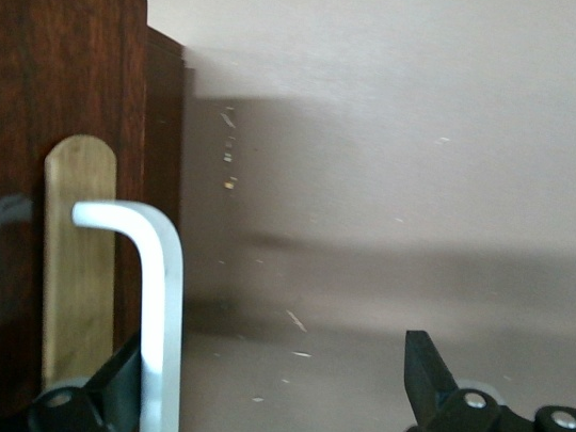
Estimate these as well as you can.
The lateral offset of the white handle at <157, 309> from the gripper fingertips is 3.7 centimetres left.
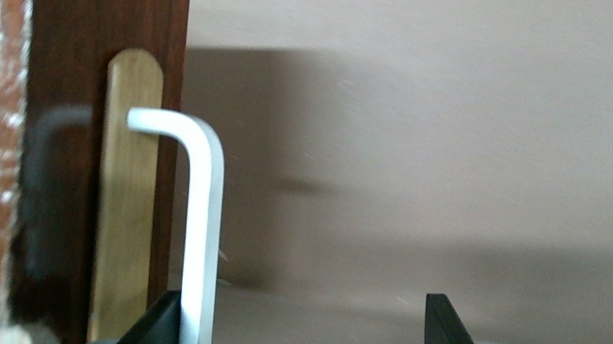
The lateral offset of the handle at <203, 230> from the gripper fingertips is 3.2 centimetres left.
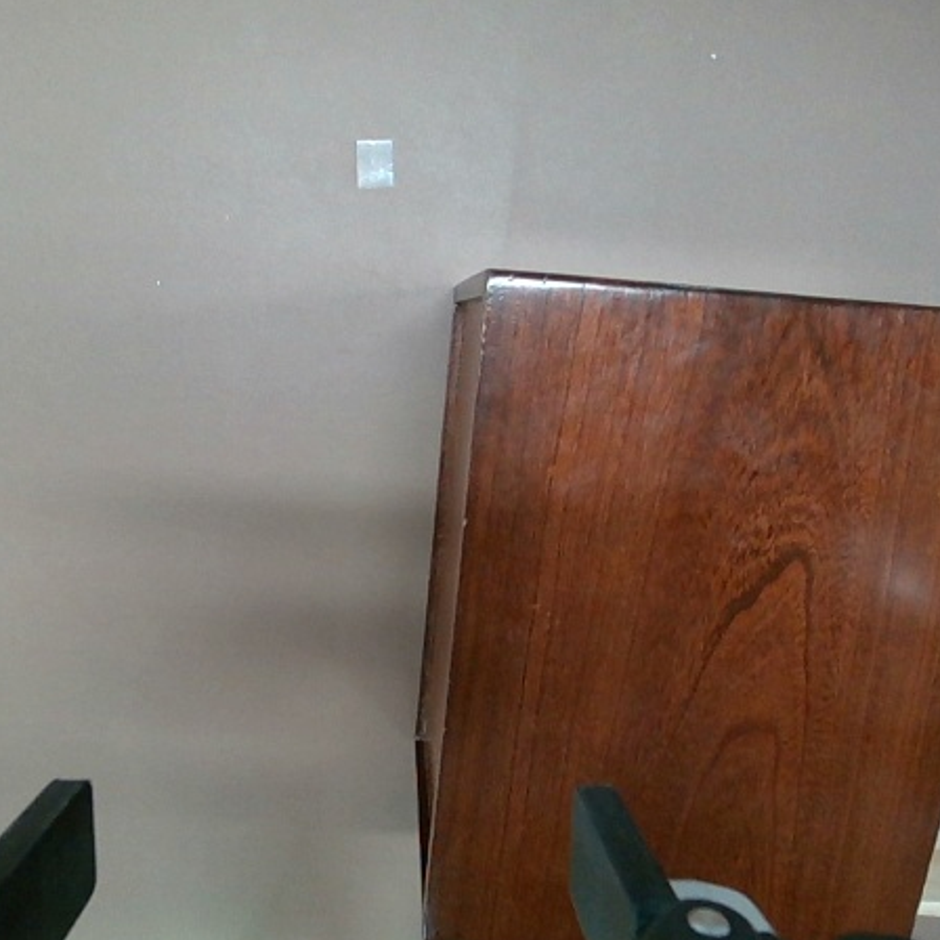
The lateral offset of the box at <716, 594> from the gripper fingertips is 16.6 centimetres right.
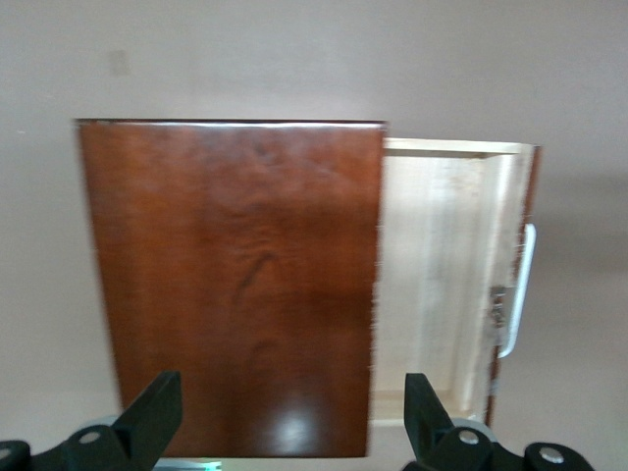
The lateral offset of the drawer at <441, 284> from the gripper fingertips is 15.6 centimetres right.
